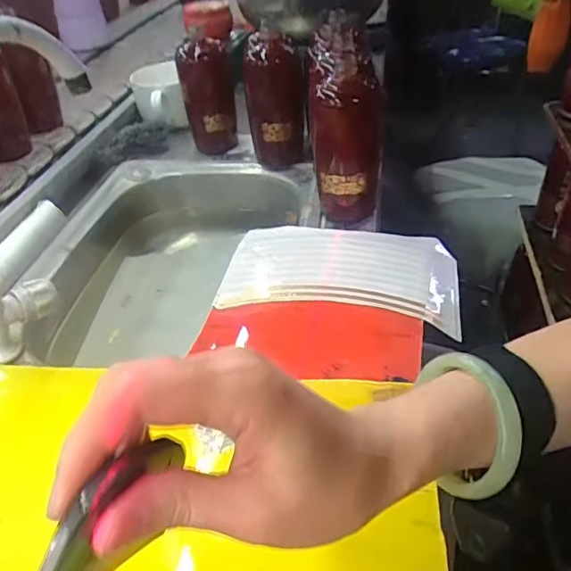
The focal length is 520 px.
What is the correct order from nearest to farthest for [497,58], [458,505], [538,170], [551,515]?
[458,505] < [551,515] < [538,170] < [497,58]

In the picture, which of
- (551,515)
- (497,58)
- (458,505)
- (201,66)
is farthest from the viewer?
(497,58)

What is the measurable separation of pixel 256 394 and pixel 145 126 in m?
0.781

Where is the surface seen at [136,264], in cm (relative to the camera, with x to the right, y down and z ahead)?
(-22.6, -3.2, 78.5)

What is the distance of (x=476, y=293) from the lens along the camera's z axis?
1.592 metres

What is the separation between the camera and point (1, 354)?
504 mm

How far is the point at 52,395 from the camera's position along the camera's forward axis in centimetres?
45.5

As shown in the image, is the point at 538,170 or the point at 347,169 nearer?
the point at 347,169

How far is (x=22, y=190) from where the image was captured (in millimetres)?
739

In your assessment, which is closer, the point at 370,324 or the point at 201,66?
the point at 370,324

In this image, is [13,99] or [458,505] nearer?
[458,505]

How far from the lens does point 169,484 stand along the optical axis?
0.592 ft

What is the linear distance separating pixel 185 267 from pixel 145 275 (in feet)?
0.196

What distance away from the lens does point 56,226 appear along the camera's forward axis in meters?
0.685

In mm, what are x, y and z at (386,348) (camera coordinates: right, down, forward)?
(95, 59, 483)

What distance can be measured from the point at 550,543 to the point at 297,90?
0.729 metres

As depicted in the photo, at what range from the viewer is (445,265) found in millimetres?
627

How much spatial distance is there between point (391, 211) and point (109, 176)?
614mm

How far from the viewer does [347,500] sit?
0.199 m

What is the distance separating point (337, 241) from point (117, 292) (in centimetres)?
33.3

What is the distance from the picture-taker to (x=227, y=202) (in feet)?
2.740

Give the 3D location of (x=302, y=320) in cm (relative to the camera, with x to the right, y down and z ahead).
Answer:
(1.6, 3.5, 51.3)

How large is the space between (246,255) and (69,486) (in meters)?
0.465
